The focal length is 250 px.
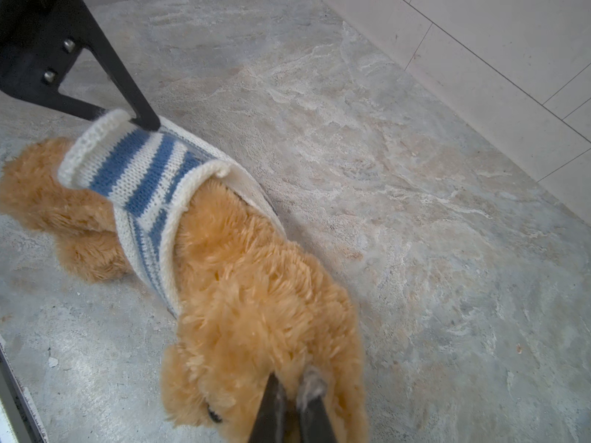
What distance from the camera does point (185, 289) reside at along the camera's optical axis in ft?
0.411

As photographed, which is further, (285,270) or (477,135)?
(477,135)

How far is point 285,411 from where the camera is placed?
2.75 inches

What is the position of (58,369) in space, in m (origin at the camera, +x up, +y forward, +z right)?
(-0.117, 0.196, -0.202)

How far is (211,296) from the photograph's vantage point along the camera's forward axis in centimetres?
11.2

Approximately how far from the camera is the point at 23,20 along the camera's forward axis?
0.134 meters

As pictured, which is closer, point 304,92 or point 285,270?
point 285,270

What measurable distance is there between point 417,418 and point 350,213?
0.223m

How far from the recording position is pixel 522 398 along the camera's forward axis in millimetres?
278

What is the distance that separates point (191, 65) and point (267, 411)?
470mm

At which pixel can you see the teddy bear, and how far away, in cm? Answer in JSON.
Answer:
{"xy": [251, 292], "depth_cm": 10.8}

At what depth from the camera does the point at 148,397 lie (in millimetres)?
202

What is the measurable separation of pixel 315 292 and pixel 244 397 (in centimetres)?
4.9

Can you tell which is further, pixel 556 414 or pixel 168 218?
pixel 556 414

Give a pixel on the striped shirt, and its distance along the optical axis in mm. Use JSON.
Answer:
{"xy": [144, 172], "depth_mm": 134}

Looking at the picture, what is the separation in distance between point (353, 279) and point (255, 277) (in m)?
0.208

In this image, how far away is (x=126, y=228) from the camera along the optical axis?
140 mm

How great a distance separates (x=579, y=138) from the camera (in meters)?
0.437

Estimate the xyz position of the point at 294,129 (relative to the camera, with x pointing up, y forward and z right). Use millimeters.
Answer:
(130, 393, -4)
